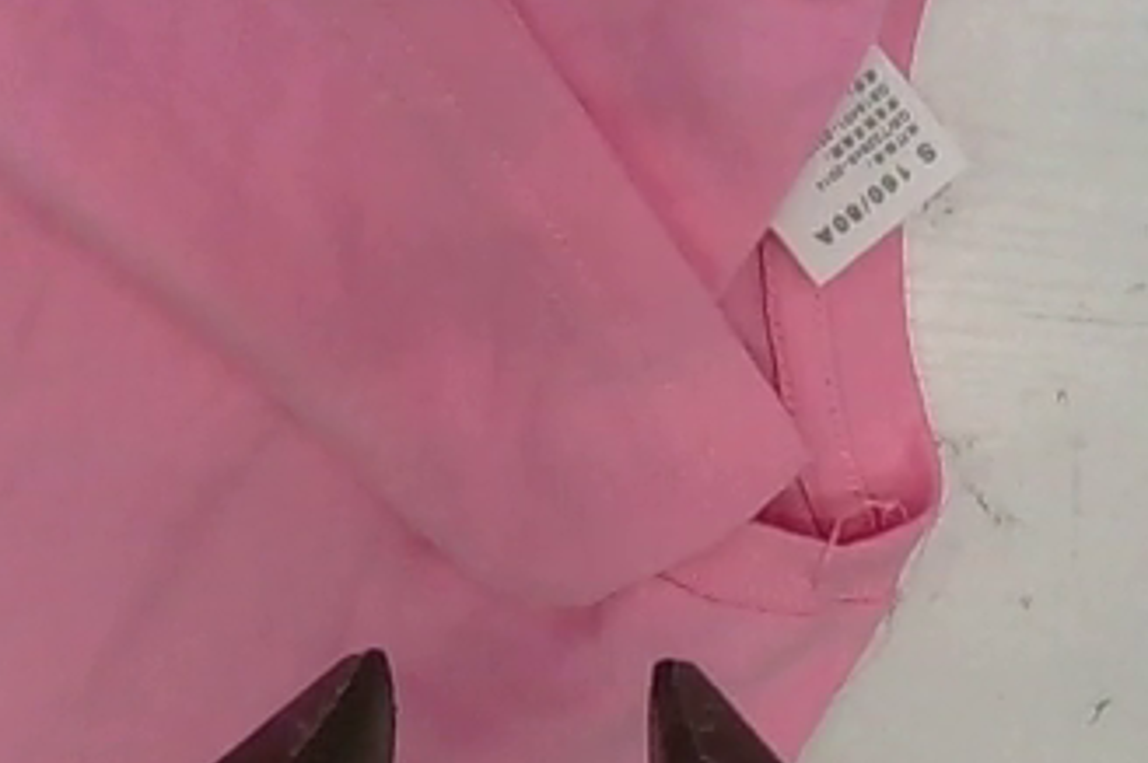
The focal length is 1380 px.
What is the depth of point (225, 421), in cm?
24.5
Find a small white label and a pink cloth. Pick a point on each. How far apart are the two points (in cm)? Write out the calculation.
Small white label: pixel (890, 152), depth ≈ 21.9 cm
Pink cloth: pixel (120, 176), depth ≈ 22.5 cm
Gap in the image plane ≈ 12.5 cm
Depth gap = 22.5 - 21.9 = 0.6 cm
Distance = √(gap in the image plane² + depth gap²) = √(12.5² + 0.6²) = 12.5 cm
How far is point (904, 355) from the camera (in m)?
0.241
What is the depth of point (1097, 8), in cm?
22.0
